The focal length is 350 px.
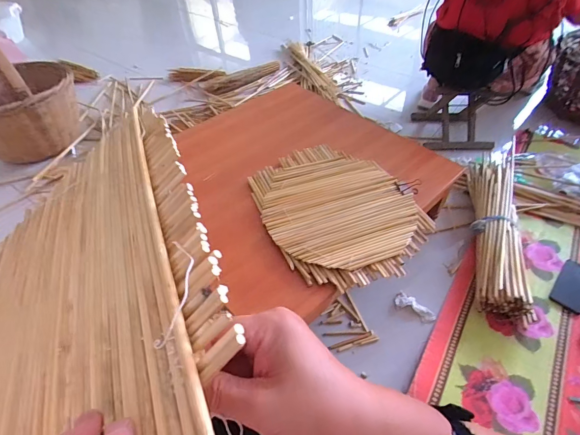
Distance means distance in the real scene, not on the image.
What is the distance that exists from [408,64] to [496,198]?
117.9 cm

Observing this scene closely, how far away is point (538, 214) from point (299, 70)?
1242mm

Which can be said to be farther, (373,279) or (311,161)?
(311,161)

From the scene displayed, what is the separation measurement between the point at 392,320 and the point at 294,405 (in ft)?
2.40

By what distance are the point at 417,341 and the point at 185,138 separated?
860mm

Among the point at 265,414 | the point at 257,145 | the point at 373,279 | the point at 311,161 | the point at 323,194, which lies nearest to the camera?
the point at 265,414

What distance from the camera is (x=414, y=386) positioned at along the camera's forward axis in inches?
28.55

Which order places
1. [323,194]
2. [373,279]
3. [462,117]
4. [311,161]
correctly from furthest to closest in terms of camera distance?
[462,117] > [311,161] > [323,194] > [373,279]

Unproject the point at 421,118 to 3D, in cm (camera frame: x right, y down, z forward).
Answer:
(54.6, -41.2, 141.1)

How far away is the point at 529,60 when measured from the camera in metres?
0.96

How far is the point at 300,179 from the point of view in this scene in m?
0.85

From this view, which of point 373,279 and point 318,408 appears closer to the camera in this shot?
point 318,408

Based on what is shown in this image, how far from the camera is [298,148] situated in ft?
3.22

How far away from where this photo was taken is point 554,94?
132.9cm

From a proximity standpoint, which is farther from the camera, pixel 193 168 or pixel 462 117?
pixel 462 117

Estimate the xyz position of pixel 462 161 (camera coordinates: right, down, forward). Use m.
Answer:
(0.628, -0.205, 1.225)

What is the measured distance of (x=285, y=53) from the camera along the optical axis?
6.245 ft

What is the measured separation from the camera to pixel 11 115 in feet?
4.06

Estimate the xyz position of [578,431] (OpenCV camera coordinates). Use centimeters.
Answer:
(58.3, 43.3, 66.4)

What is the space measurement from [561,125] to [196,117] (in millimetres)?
1470

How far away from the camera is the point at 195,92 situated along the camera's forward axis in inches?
66.84

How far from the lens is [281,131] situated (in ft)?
3.43

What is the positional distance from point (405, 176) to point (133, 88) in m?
1.42
